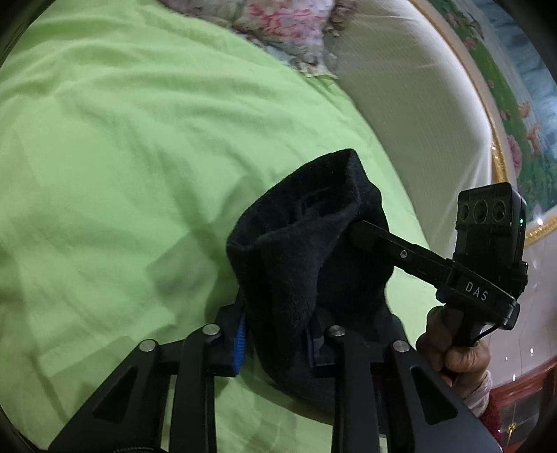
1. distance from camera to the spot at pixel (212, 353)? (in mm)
69 millimetres or so.
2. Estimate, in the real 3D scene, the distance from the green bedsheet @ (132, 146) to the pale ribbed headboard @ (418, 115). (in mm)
Roughly 687 millimetres in a straight line.
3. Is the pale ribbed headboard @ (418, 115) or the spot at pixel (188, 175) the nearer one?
Going with the spot at pixel (188, 175).
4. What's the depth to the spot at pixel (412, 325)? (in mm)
I'd estimate 329 millimetres.
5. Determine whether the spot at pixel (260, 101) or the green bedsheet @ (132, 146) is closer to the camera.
The green bedsheet @ (132, 146).
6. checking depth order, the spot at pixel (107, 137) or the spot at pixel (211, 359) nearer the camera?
The spot at pixel (211, 359) is closer to the camera.
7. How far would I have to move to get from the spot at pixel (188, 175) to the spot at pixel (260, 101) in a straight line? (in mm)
Just about 151 millimetres.
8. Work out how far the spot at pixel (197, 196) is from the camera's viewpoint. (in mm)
I'd estimate 132 millimetres.
